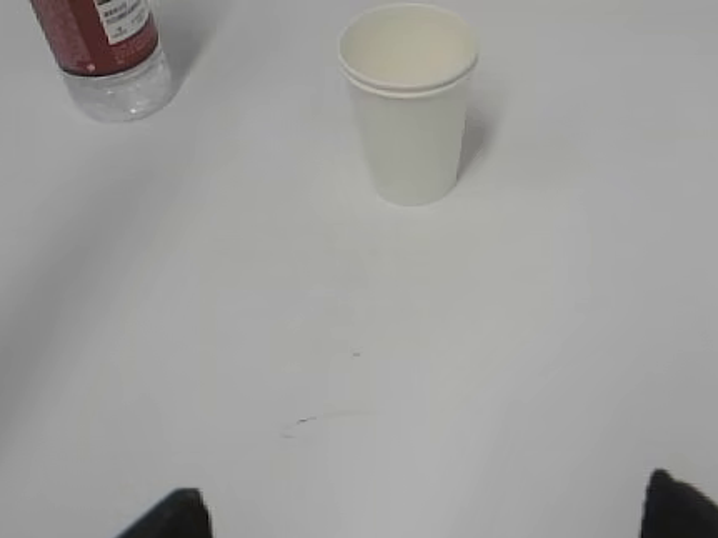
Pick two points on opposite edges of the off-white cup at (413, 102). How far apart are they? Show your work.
Actual span ~ 6.1 cm
Endpoints: (355, 117), (466, 89)
Span in the image = sqrt((466 - 355)**2 + (117 - 89)**2) = 114 px
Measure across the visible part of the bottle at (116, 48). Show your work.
Actual span ~ 6.1 cm
Endpoints: (60, 66), (159, 36)
Span in the image = sqrt((159 - 60)**2 + (66 - 36)**2) = 103 px
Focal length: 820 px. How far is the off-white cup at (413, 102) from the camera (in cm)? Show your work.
Distance from the camera = focal length * actual span / span in the image = 820 * 6.1 / 114 = 43.9 cm
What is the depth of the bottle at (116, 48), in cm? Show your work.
Distance from the camera = focal length * actual span / span in the image = 820 * 6.1 / 103 = 48.6 cm
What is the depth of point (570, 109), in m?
0.54
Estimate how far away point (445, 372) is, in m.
0.42
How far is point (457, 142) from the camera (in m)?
0.46
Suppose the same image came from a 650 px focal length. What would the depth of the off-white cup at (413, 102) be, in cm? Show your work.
Distance from the camera = focal length * actual span / span in the image = 650 * 6.1 / 114 = 34.8 cm
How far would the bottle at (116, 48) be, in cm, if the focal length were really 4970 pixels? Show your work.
Distance from the camera = focal length * actual span / span in the image = 4970 * 6.1 / 103 = 294.3 cm
